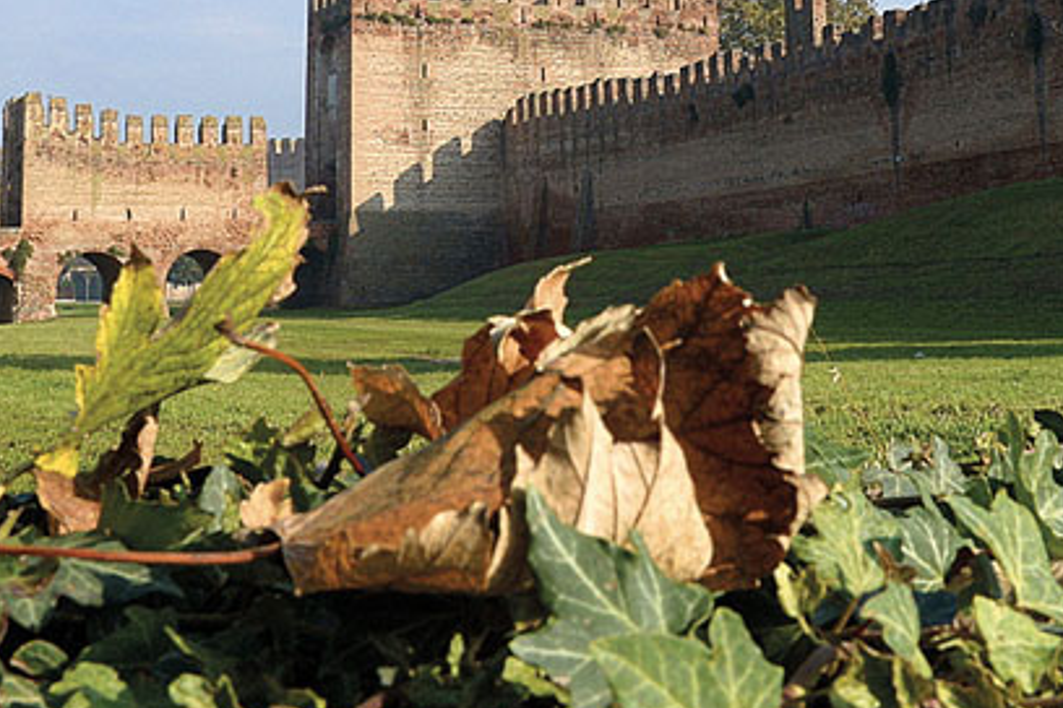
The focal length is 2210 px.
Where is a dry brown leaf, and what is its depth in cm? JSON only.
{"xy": [590, 449], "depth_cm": 53.6}
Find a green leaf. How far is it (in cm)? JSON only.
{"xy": [181, 342], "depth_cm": 54.8}
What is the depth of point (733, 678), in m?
0.531
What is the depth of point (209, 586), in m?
0.549
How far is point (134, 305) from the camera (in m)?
0.550
